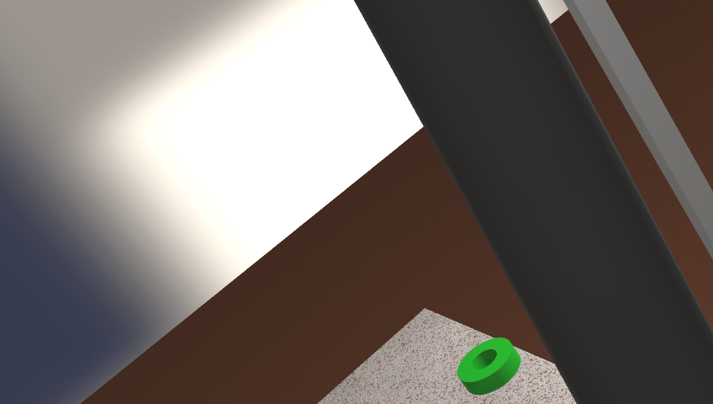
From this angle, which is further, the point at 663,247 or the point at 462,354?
the point at 462,354

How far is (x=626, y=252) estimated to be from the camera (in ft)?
0.993

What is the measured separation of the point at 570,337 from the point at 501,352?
530 mm

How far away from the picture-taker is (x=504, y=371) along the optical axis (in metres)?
0.808

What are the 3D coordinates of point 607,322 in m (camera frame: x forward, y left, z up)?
(0.305, -0.100, -0.048)

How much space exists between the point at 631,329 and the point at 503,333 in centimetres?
211.5

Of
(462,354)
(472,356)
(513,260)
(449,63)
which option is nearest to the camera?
(449,63)

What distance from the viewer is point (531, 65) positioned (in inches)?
11.67

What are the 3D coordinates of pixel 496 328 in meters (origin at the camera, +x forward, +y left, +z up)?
(2.410, -0.442, -0.400)

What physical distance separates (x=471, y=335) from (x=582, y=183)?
66.4 cm

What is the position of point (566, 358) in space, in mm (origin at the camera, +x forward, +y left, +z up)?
(324, -89, -67)

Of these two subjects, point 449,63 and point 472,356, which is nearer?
point 449,63

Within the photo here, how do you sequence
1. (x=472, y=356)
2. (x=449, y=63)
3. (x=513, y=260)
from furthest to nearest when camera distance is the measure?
(x=472, y=356), (x=513, y=260), (x=449, y=63)

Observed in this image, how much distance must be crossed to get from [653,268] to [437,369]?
0.639 m

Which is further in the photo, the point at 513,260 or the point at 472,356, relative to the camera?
the point at 472,356

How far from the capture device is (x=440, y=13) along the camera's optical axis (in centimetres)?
29.3

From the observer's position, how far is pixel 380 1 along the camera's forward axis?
0.998 ft

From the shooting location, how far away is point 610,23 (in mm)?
1743

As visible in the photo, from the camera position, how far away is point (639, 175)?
8.872 feet

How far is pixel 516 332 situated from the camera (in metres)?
2.322

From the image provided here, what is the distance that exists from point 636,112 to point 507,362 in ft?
3.800

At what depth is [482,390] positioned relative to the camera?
0.815 m

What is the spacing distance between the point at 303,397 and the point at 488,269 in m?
0.827
